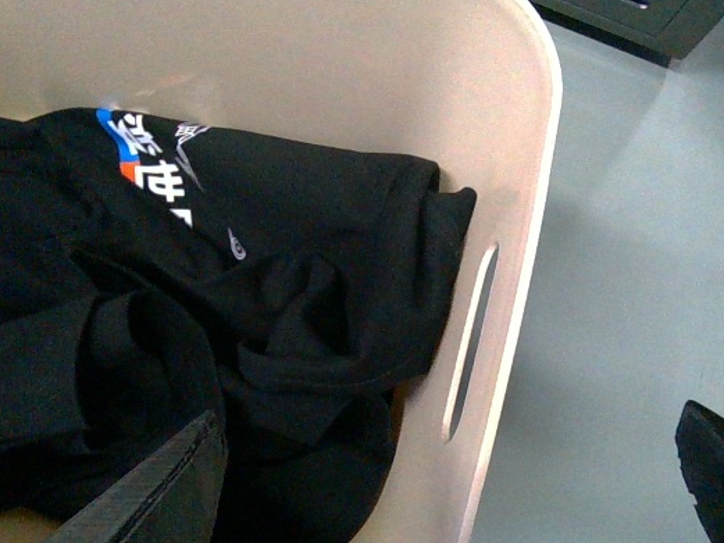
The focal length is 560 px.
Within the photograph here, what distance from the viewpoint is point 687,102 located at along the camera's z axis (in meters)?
0.45

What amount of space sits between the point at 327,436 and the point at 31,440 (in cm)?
12.9

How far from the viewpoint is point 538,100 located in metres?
0.18

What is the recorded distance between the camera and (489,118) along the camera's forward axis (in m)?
0.23

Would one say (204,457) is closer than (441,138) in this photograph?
Yes

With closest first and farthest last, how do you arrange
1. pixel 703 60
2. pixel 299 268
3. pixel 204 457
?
pixel 204 457 → pixel 299 268 → pixel 703 60

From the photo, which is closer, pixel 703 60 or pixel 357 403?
pixel 357 403

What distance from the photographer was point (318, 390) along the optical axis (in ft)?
0.78

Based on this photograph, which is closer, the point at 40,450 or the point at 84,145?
the point at 40,450

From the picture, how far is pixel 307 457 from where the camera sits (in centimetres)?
27.0

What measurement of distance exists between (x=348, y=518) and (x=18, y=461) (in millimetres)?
150

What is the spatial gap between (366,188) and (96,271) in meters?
0.14

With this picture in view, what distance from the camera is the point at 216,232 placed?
31.8cm

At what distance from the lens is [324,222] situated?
11.21 inches

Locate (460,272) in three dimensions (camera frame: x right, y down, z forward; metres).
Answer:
(0.043, 0.001, 0.237)

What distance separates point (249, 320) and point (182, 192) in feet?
0.32

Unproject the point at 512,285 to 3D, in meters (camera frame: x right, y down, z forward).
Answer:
(0.044, 0.004, 0.161)

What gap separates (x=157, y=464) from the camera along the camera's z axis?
83 millimetres

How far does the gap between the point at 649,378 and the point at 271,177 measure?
285 millimetres

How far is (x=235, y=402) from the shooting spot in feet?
0.85

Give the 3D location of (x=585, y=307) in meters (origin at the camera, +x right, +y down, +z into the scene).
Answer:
(0.158, 0.025, 0.382)

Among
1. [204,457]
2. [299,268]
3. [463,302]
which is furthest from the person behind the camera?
[299,268]

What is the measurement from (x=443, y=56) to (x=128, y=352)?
7.20 inches
